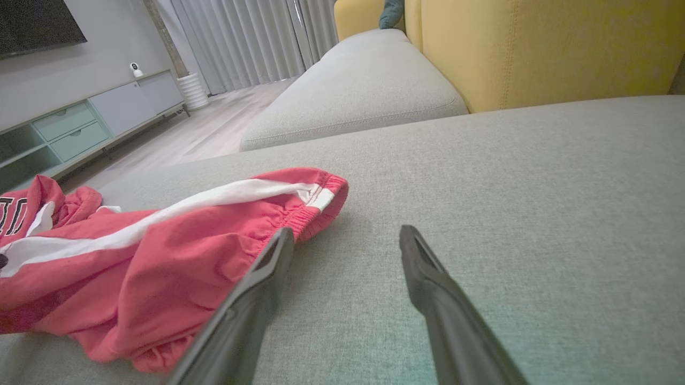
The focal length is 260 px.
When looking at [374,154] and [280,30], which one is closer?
[374,154]

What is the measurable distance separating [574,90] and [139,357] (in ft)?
2.121

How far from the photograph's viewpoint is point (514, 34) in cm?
41.7

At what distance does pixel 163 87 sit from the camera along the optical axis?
256.4cm

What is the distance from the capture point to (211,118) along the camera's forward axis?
8.344 feet

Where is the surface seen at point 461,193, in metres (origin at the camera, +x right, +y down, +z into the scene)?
(0.098, -0.017, 0.218)

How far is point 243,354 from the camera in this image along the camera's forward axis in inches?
2.61

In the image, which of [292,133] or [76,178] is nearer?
[292,133]

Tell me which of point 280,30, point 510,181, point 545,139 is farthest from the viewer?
point 280,30

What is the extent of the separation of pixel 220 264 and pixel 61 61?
3059 mm

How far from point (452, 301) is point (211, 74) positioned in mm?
4430

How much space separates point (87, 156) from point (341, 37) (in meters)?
2.308

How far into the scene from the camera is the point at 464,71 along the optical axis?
2.010ft

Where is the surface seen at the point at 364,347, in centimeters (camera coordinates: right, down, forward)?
(1.2, 7.3, 14.4)

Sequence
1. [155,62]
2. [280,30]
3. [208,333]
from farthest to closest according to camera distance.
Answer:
[280,30] → [155,62] → [208,333]

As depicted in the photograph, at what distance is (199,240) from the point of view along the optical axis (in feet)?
0.532

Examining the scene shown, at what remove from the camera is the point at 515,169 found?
0.228 meters

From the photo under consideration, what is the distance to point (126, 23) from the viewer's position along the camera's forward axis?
8.233 ft

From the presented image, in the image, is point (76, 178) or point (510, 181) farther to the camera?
point (76, 178)

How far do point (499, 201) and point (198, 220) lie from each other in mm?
216

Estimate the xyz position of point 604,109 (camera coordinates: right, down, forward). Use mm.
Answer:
(308, -123, 297)

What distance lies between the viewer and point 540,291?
145 millimetres

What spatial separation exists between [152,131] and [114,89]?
0.684m
